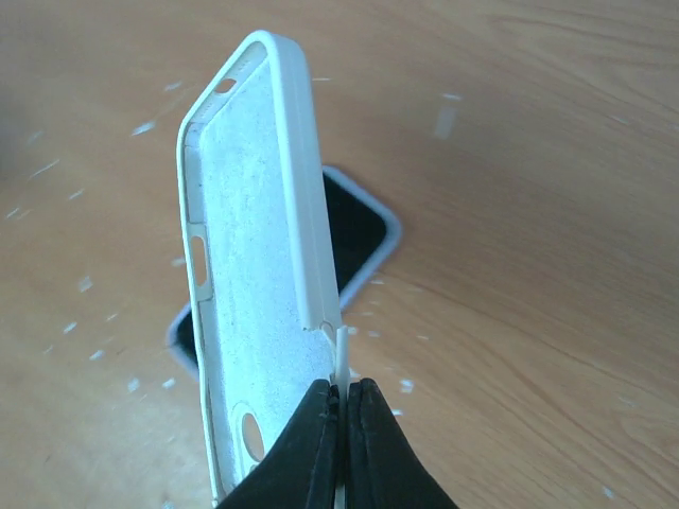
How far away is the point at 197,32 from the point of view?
31.7 cm

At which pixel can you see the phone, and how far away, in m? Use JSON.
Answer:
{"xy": [355, 228], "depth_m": 0.258}

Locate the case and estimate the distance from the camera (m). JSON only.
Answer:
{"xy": [255, 276], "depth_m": 0.135}

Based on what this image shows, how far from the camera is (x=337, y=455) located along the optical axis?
0.08 meters

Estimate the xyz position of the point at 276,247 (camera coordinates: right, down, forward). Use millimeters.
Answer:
(-19, -1, 124)

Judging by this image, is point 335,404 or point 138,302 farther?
point 138,302

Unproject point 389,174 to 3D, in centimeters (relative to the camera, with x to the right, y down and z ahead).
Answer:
(3.3, -5.1, 27.0)

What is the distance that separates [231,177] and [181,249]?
0.16 metres

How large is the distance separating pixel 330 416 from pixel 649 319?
0.23m

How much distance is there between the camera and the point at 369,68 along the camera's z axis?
0.29 m

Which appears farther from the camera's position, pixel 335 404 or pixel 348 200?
pixel 348 200

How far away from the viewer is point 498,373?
9.31 inches

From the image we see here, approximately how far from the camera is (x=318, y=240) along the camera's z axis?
100mm

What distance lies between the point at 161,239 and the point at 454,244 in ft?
0.65

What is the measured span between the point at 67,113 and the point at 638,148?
404 mm

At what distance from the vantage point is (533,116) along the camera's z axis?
26.2 centimetres

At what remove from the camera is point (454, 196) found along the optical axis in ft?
0.85

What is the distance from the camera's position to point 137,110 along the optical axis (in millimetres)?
312

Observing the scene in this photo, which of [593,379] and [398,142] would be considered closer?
[593,379]
